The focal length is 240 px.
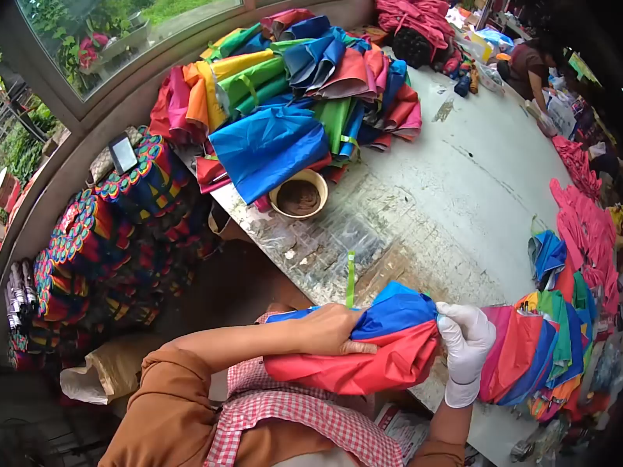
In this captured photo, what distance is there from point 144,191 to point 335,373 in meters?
0.701

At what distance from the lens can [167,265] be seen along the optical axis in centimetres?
93.4

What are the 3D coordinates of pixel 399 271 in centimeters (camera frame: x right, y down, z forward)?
(23.5, 9.9, 59.7)

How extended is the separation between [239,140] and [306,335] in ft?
1.580

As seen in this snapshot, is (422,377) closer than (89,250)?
Yes

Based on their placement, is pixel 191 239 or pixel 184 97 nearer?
pixel 184 97

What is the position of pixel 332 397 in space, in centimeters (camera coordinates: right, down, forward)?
(4.2, 28.3, 34.4)

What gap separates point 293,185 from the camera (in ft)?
2.045

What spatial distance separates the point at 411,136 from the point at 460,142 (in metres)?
0.261

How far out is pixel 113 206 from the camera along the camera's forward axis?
1.789 feet

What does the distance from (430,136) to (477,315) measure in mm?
776

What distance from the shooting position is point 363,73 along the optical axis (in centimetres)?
57.6

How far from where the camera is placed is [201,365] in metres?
0.265

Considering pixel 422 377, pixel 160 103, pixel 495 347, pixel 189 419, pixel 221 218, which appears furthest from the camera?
pixel 221 218

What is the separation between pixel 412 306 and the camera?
0.817 ft

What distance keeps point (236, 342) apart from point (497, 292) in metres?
0.747

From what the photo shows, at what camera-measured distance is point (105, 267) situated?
62.5 cm

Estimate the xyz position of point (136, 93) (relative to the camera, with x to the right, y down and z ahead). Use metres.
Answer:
(-0.565, -0.476, 0.531)

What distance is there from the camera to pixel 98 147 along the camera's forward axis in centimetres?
50.9

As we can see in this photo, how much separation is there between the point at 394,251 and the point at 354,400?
38.7 cm

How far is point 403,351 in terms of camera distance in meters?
0.230

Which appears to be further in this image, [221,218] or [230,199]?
[221,218]

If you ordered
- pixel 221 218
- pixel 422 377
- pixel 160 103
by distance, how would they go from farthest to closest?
pixel 221 218
pixel 160 103
pixel 422 377
